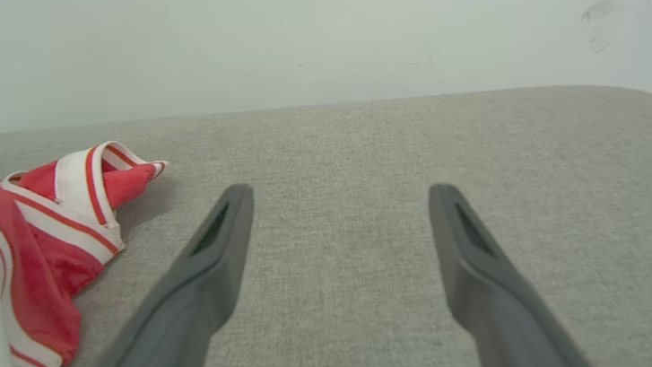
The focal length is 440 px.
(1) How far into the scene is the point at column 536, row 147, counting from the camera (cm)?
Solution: about 29.6 centimeters
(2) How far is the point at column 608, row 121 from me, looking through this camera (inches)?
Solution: about 12.9 inches
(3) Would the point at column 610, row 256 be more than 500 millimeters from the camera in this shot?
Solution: no
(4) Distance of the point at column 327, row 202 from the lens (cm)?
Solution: about 25.6 centimeters
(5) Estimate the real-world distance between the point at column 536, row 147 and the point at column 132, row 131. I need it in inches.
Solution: about 12.6 inches
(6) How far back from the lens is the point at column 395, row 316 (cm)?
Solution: about 19.0 centimeters
